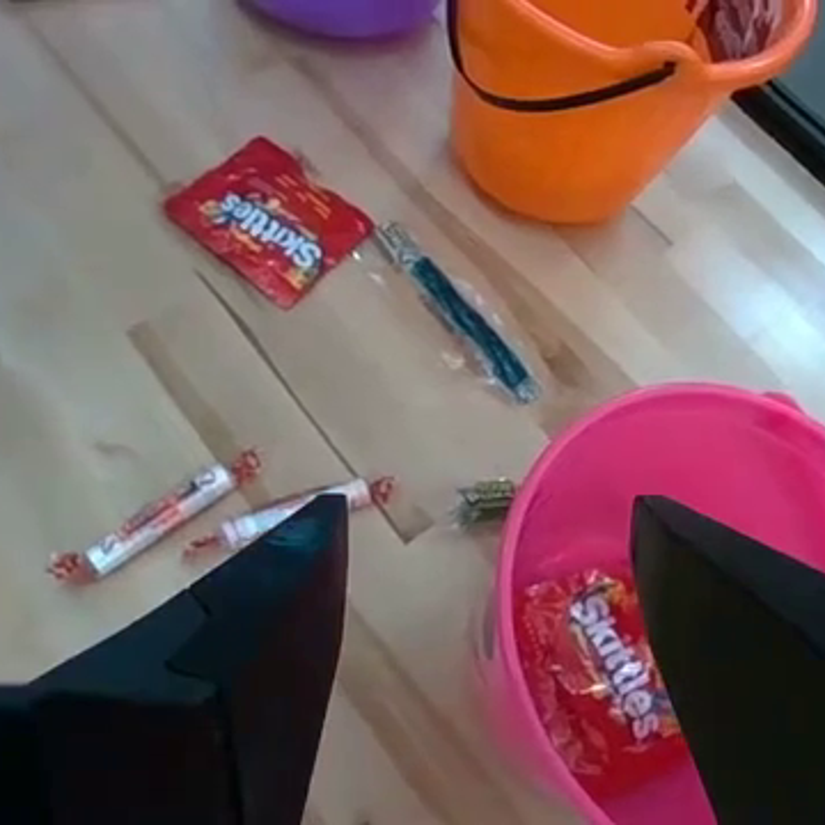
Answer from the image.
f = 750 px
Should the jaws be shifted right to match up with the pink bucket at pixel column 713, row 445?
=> Yes
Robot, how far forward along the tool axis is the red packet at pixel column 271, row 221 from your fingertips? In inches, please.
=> 11.4in
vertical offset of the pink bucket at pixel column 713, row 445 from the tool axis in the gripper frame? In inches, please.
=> Down: 1.9in
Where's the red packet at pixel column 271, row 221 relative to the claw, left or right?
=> Left
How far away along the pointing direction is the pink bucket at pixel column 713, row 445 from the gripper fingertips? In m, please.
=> 0.144m
